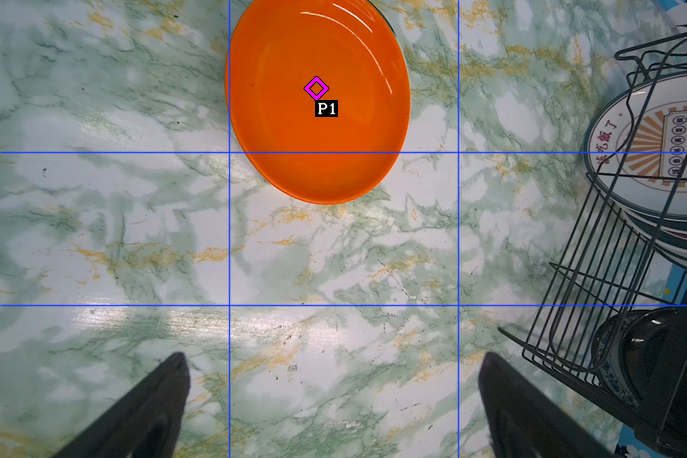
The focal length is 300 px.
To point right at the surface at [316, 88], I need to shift 0.4 inches to the left and 2.1 inches up.
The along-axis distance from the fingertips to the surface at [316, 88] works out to 7.6 inches.
